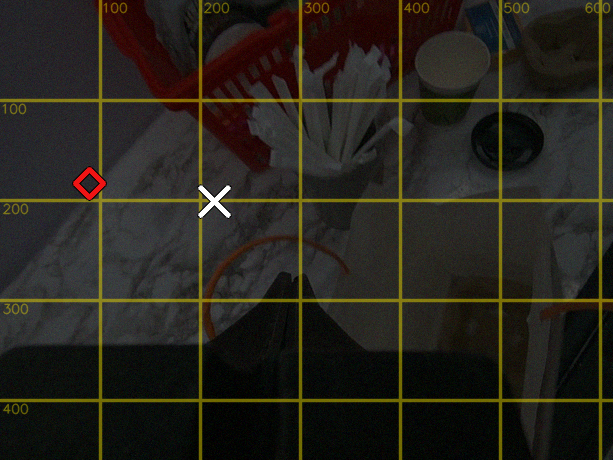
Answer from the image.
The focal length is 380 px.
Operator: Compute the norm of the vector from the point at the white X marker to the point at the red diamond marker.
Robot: 0.257 m
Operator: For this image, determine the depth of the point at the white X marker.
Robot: 0.607 m
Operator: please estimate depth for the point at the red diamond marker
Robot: 0.675 m
